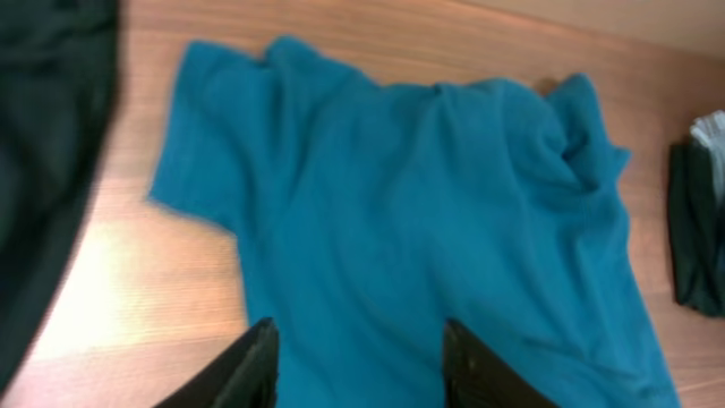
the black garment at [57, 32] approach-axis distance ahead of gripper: 10 inches
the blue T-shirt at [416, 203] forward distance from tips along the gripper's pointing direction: 11 inches
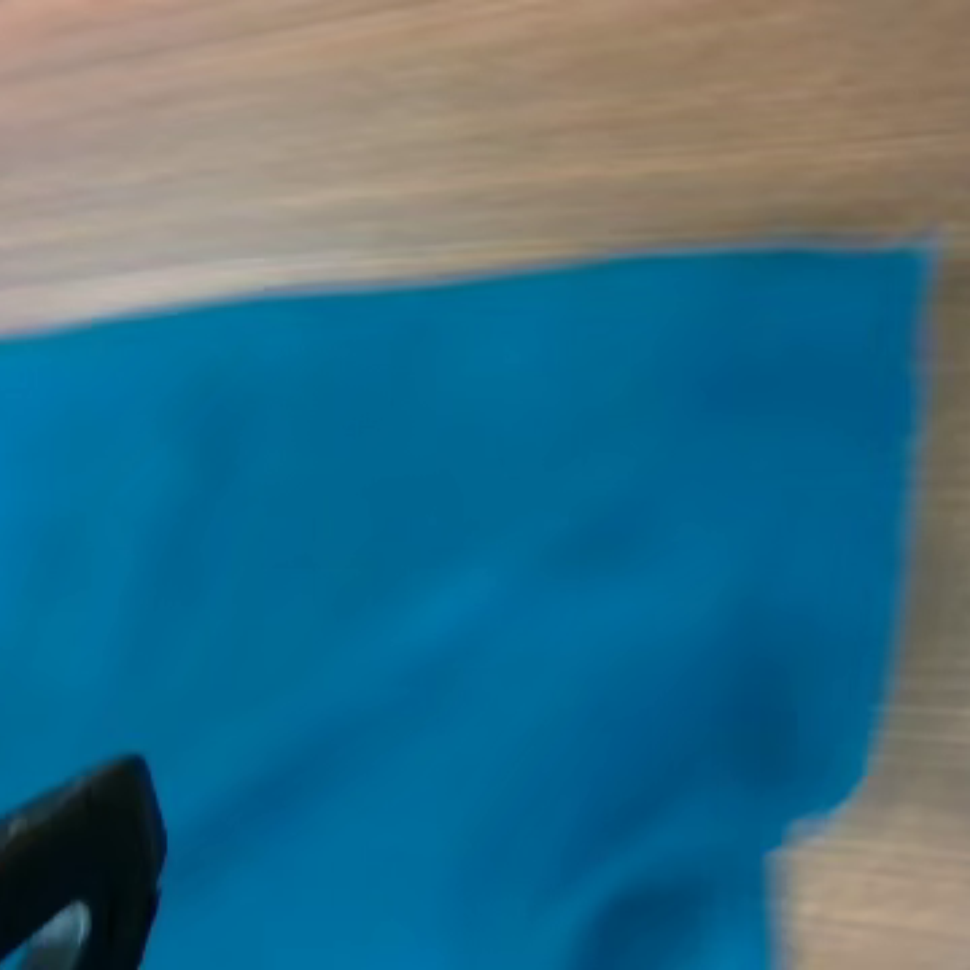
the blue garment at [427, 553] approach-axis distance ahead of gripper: 4 inches
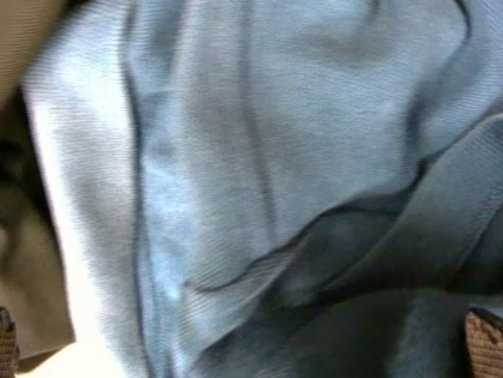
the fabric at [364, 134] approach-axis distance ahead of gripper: 2 inches
